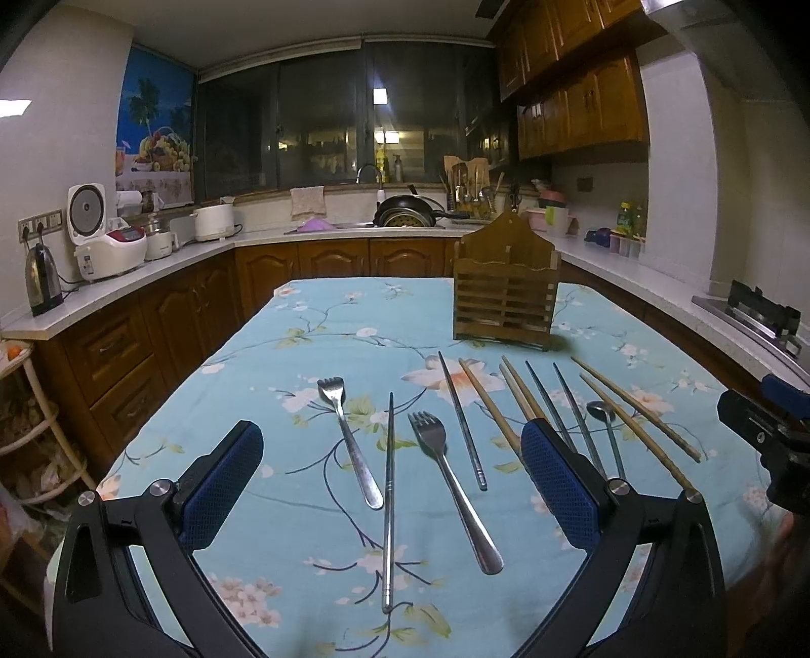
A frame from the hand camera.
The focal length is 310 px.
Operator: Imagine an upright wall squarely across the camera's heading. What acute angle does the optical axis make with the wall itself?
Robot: Approximately 66 deg
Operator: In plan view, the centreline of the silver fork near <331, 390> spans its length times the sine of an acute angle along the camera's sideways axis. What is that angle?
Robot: Approximately 23 deg
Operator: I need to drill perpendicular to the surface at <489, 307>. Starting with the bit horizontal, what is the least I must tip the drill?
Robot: Approximately 0 deg
